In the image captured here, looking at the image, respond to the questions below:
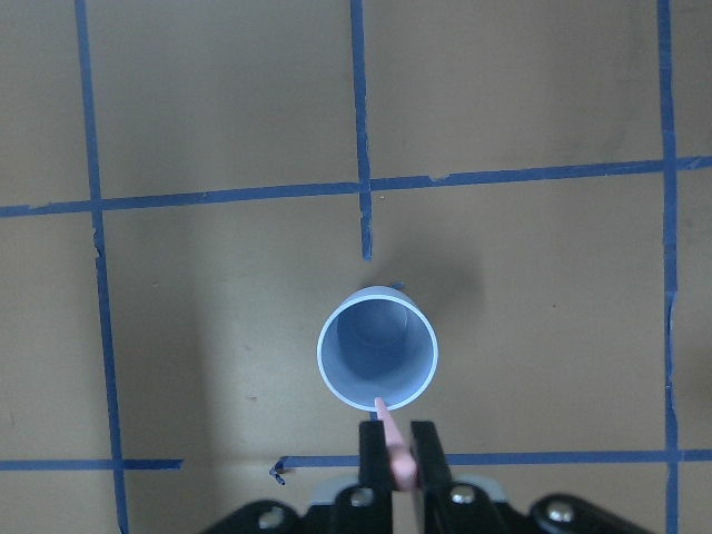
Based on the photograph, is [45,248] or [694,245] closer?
[694,245]

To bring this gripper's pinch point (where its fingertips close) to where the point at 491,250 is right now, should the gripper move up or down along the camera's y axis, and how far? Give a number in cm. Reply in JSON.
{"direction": "up", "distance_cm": 7.1}

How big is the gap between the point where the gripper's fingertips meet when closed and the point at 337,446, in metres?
0.311

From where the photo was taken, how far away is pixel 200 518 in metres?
0.471

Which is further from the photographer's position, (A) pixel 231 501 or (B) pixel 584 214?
(A) pixel 231 501

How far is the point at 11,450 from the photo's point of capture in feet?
1.591

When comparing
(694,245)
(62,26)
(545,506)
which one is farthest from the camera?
(62,26)

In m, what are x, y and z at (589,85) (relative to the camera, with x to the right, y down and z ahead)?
(0.184, -0.145, 0.412)

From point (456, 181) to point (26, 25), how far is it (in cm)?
40.3

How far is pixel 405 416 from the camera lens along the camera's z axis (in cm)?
44.5

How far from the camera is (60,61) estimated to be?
0.454 m

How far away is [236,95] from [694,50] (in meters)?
0.370

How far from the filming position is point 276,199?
1.455 ft

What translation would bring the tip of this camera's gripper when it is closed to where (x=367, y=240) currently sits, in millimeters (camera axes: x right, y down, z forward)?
(-4, -80, 278)

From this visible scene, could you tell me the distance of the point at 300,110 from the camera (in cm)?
43.6

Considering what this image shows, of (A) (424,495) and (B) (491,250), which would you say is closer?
(A) (424,495)

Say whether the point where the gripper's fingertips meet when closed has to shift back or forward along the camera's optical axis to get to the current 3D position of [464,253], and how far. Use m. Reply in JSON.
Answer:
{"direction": "forward", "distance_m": 0.271}

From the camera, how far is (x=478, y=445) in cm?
44.1

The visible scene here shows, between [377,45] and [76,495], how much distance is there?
0.489m

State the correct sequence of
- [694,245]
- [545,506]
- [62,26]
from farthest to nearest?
[62,26]
[694,245]
[545,506]

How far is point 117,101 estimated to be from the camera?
451mm

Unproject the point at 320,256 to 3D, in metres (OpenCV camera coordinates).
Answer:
(-0.032, -0.009, 0.443)

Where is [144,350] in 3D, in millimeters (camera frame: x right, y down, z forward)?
(-192, 75, 465)

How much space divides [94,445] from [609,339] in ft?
1.525

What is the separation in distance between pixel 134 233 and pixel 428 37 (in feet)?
0.993

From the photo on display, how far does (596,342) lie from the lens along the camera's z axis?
0.426 meters
